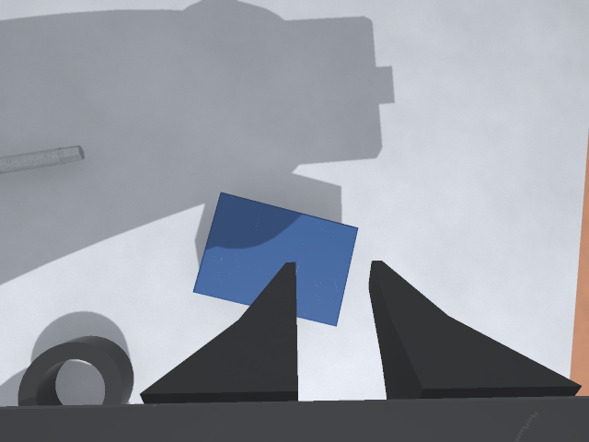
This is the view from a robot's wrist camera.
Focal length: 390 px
[INFO] extra camera distance the spot at pixel [192, 7] compared to the block at pixel [265, 247]: 0.051 m
[INFO] straight-line distance the spot at pixel [26, 87] to the block at pixel [265, 247]: 0.171 m
[INFO] distance from camera to the spot at pixel [51, 213]: 0.220 m
[INFO] estimated depth of the spot at pixel [26, 87]: 0.227 m
